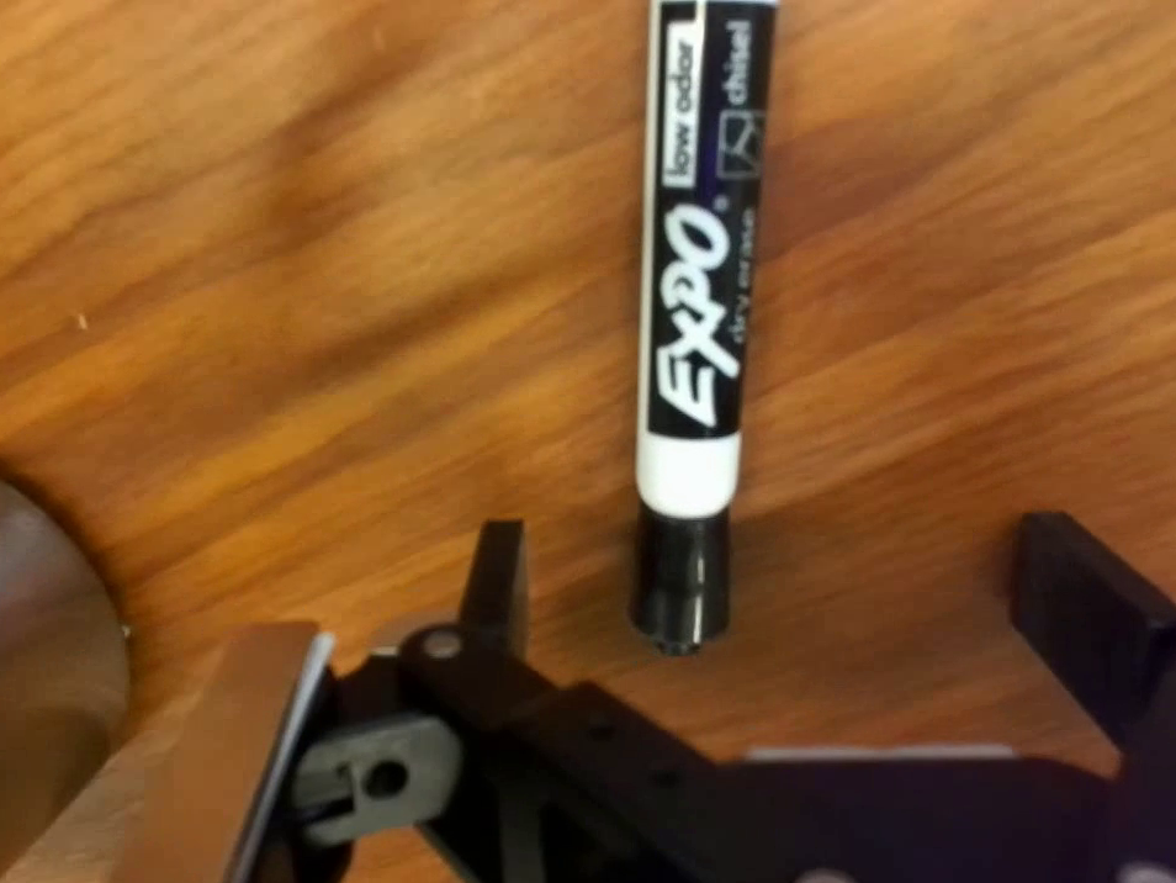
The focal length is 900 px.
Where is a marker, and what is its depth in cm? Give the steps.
Location: (708, 78)
Edge pixels: (641, 324), (747, 328)
Apparent size = √((747 − 641)² + (328 − 324)²) = 106 px
Actual size ≈ 1.7 cm
Depth = focal length × actual size / apparent size = 900 × 1.7 / 106 = 14.4 cm
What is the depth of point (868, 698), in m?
0.182
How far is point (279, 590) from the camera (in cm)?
18.9
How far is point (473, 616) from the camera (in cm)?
13.4
